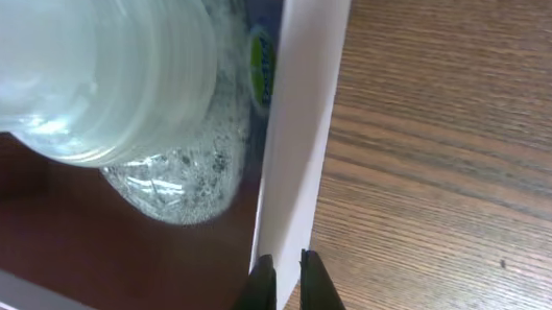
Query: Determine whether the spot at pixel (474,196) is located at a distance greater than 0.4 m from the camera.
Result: no
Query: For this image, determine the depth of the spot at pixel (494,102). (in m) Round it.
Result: 0.15 m
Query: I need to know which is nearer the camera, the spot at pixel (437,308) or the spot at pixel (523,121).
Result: the spot at pixel (523,121)
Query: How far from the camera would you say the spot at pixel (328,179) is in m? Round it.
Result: 0.18 m
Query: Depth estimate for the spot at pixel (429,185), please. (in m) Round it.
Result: 0.16 m
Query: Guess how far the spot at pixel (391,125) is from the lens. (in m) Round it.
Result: 0.16 m
